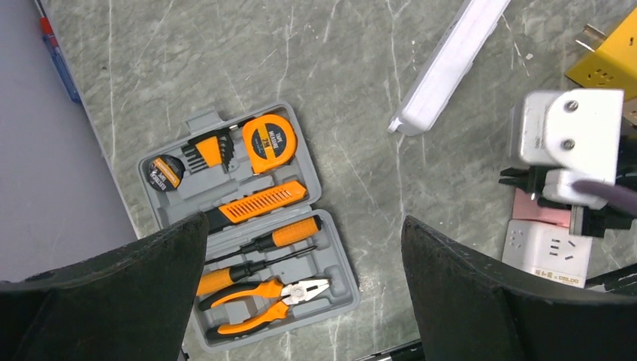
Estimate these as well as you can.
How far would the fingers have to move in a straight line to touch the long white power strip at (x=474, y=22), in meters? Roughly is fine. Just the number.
0.26
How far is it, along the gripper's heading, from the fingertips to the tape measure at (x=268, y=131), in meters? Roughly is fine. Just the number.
0.19
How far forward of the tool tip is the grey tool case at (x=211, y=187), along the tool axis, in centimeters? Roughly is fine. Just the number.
16
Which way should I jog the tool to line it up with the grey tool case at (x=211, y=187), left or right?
left
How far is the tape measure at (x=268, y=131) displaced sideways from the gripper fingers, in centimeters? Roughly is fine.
left 5
